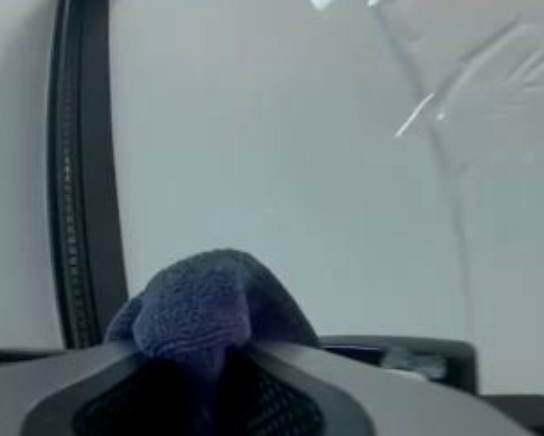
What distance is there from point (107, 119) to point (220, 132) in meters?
0.285

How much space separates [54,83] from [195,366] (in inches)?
21.64

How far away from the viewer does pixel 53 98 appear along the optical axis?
0.363m

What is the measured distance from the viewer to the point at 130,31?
0.364 meters

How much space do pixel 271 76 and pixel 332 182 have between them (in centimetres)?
10.9

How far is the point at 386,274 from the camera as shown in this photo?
0.610 ft

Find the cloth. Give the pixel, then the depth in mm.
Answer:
(197,305), 78 mm

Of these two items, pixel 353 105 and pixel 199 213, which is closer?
pixel 353 105

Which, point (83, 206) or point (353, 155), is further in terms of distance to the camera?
point (83, 206)

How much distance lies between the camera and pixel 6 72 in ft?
1.026

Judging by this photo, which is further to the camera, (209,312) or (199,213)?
(199,213)

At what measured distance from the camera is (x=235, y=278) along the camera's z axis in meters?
0.087

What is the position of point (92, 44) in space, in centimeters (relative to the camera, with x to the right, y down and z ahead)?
(-33.0, -33.9, 39.2)

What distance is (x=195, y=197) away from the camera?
0.287m

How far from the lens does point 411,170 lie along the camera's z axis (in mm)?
174

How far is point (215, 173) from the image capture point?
0.883ft

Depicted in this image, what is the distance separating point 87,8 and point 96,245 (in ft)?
1.620

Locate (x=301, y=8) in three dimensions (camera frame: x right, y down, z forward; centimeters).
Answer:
(3.4, -17.9, 20.4)
